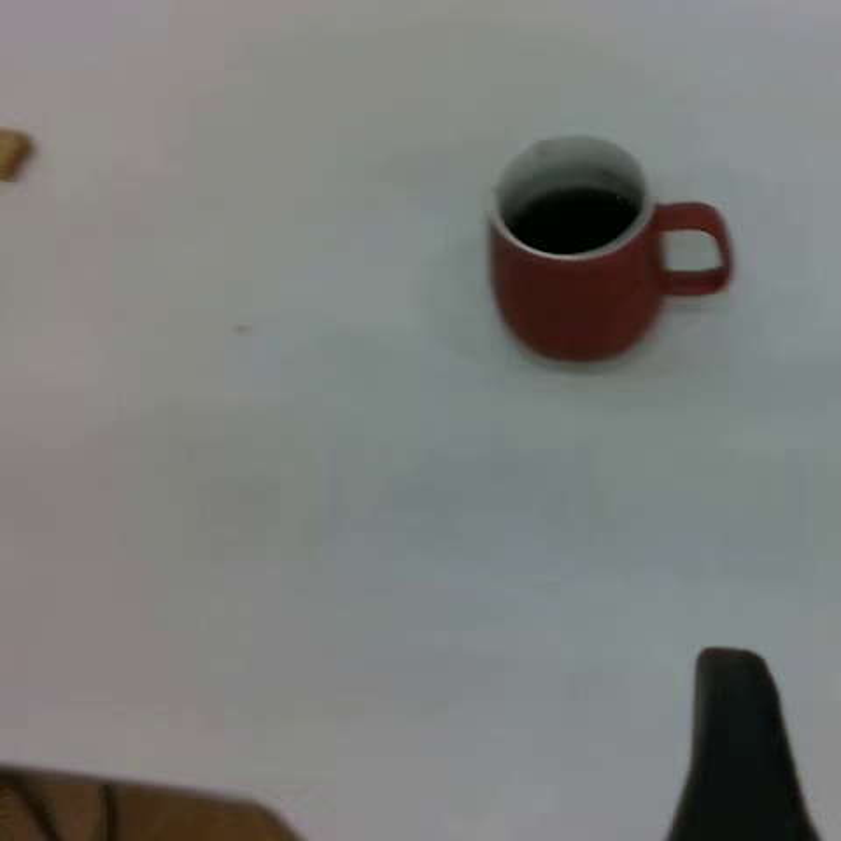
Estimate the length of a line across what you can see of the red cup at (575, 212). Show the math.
Actual size ~ 10.9 cm
Endpoints: (532, 145), (649, 326)
Size in the image = sqrt((649 - 532)**2 + (326 - 145)**2) = 216 px
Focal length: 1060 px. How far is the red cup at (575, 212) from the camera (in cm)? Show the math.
Distance = focal length * actual size / size in the image = 1060 * 10.9 / 216 = 53.5 cm
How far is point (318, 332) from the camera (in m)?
0.58
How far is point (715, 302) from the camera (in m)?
0.58
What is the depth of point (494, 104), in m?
0.65
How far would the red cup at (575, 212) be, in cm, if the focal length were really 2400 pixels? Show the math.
Distance = focal length * actual size / size in the image = 2400 * 10.9 / 216 = 121.1 cm
